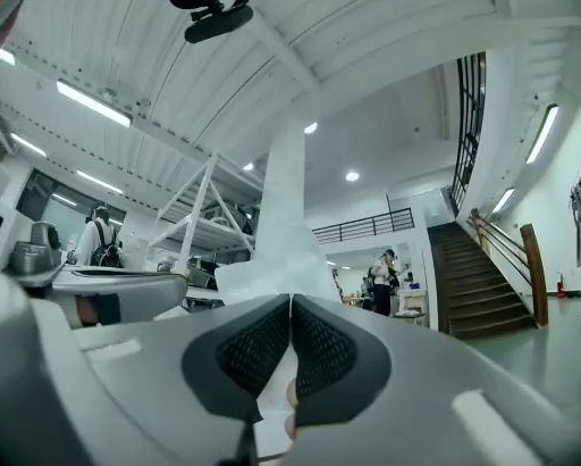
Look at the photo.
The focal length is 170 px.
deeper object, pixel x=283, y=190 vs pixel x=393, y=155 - pixel x=393, y=155
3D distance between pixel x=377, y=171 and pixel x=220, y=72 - 635 centimetres
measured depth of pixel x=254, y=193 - 146 centimetres
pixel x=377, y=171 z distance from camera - 596 centimetres
